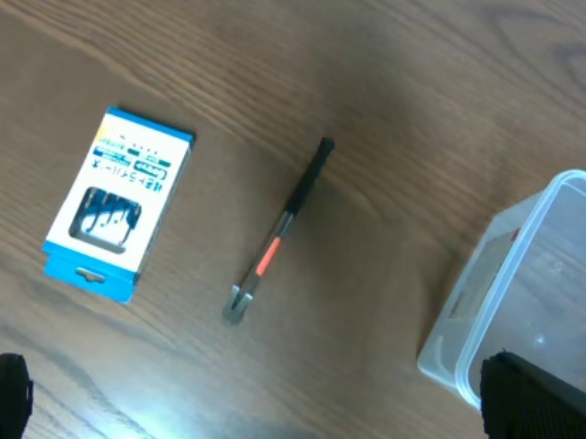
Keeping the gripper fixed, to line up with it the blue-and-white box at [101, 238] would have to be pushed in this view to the right.
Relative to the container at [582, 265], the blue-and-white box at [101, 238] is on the left in the image.
